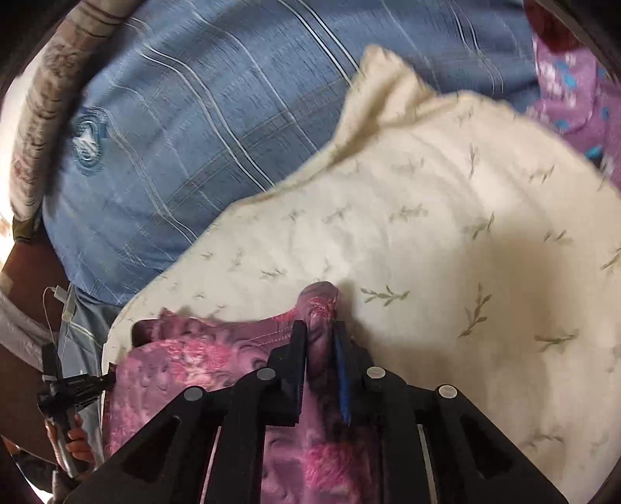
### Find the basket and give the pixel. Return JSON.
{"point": null}

### Range to the cream cloth at pixel column 446, row 233? Use m. No need to be exact. Return JSON.
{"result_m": 0.12}

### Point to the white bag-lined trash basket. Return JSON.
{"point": null}

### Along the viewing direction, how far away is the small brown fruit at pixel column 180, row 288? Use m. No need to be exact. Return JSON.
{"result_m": null}

